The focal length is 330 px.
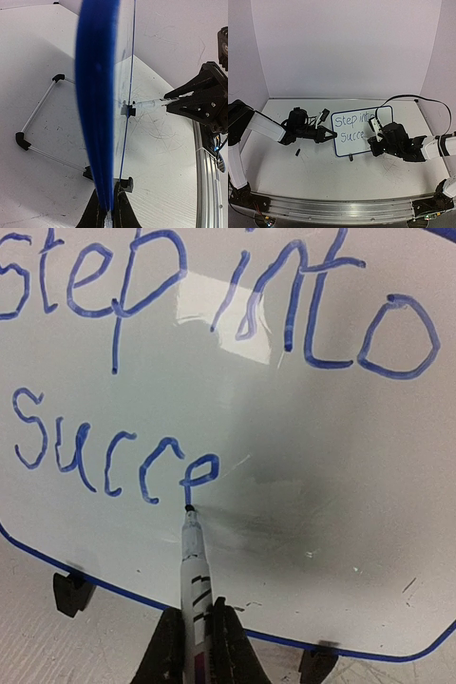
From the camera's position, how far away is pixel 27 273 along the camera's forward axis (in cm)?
10.5

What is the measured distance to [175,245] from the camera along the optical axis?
3.71 inches

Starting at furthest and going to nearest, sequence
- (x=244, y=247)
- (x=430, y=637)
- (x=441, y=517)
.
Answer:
(x=430, y=637)
(x=441, y=517)
(x=244, y=247)

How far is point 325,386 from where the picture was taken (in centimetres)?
10.6

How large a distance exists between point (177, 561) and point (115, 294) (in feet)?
0.404

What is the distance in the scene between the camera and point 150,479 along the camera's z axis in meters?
0.136

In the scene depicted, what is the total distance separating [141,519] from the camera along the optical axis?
0.147 metres

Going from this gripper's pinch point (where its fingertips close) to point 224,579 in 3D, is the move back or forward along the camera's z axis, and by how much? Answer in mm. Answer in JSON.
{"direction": "forward", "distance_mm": 60}

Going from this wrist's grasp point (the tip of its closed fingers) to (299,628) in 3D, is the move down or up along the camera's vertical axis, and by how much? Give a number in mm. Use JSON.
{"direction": "down", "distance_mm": 42}

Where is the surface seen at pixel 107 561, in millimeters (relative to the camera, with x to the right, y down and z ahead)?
(-65, 59, 165)

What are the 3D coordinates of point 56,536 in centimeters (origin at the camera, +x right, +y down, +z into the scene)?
(-9.8, 4.7, 16.6)

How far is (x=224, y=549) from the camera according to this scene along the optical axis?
0.475ft

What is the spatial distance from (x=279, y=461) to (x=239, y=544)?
0.148 feet

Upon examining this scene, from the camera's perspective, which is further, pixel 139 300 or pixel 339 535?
pixel 339 535

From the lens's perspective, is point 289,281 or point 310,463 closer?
point 289,281

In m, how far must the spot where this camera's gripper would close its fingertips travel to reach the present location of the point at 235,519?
0.051

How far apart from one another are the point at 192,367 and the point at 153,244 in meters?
0.047

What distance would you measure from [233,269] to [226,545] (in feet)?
0.367

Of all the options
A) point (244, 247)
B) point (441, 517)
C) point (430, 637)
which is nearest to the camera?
point (244, 247)

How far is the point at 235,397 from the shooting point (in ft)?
0.374

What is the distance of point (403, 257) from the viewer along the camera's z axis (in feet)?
0.270

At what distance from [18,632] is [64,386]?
0.175 metres

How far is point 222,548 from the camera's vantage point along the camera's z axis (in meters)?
0.145

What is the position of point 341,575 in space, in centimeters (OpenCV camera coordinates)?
(5.3, 5.5, 14.0)

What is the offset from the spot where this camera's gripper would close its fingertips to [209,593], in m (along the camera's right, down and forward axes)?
(0.002, -0.009, 0.001)

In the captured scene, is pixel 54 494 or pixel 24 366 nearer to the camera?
pixel 24 366

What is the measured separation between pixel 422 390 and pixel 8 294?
17.1 cm
